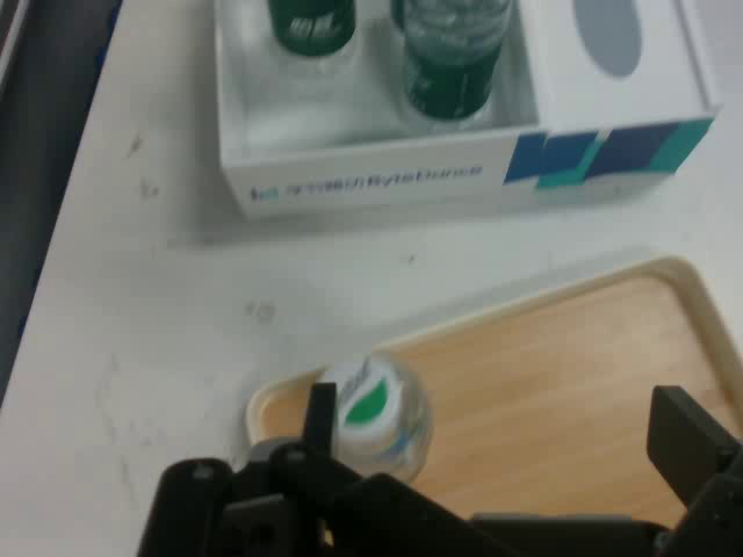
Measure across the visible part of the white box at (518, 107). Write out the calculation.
Physical span ≈ 30.4 cm
Edges: (219, 107), (719, 107)
Apparent span = 719 - 219 = 500 px
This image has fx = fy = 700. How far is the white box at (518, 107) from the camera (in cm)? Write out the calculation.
Depth = focal length × physical span / apparent span = 700 × 30.4 / 500 = 42.6 cm
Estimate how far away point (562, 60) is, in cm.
43.9
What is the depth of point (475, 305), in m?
0.47
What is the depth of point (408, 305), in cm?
46.9
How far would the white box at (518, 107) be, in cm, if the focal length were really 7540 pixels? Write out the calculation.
Depth = focal length × physical span / apparent span = 7540 × 30.4 / 500 = 458.4 cm
